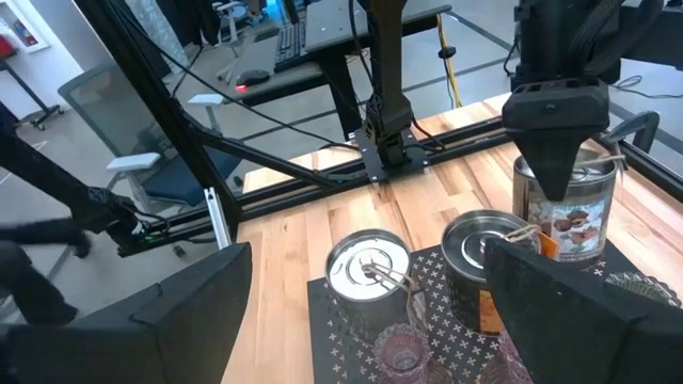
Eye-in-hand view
left or right to line up w/ the silvery metal holder at (x=638, y=283)? right
Project the fingertip-to-silvery metal holder at (x=638, y=283) vector onto the approach axis: how long is it? 97 millimetres
